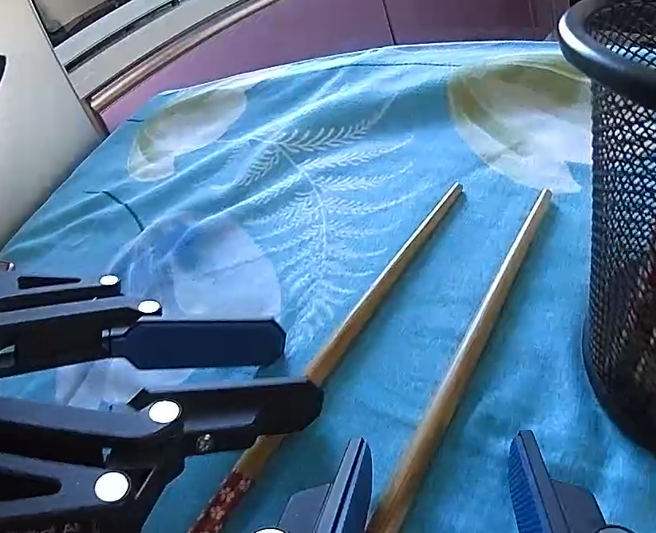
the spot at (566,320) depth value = 138mm
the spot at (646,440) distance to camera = 99mm
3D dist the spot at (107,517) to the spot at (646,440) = 126mm
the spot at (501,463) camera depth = 114mm
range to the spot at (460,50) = 291mm
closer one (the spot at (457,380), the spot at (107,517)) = The spot at (107,517)
